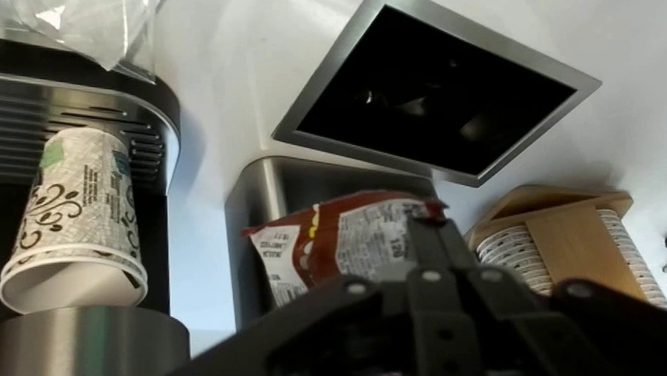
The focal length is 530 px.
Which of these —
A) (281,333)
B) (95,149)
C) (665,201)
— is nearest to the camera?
(281,333)

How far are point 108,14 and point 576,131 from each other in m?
0.495

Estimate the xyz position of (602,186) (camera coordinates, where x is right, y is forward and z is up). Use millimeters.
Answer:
(367, 725, 2)

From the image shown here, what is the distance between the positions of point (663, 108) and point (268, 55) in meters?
0.454

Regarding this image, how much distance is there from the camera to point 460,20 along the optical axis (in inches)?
17.42

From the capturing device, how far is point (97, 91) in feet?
1.292

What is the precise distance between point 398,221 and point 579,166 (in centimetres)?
58.2

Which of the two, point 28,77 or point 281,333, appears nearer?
point 281,333

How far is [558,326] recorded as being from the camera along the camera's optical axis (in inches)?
3.91

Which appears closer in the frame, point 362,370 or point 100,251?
point 362,370

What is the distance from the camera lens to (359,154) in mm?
564

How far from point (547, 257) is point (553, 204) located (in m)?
0.086

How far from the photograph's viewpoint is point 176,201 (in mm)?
571

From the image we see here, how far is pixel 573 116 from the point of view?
58.1 cm

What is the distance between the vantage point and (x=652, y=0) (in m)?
0.464

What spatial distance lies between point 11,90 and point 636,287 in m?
0.697

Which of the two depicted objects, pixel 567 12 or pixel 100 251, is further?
pixel 567 12

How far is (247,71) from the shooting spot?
442mm

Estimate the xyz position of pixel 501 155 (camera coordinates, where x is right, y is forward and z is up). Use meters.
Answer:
(0.194, 0.615, 0.037)

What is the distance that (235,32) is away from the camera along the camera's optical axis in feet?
1.343

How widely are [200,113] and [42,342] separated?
0.232 m

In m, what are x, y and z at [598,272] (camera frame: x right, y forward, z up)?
(0.334, 0.669, -0.106)

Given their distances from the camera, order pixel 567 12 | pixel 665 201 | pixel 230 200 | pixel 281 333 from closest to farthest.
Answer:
pixel 281 333
pixel 567 12
pixel 230 200
pixel 665 201
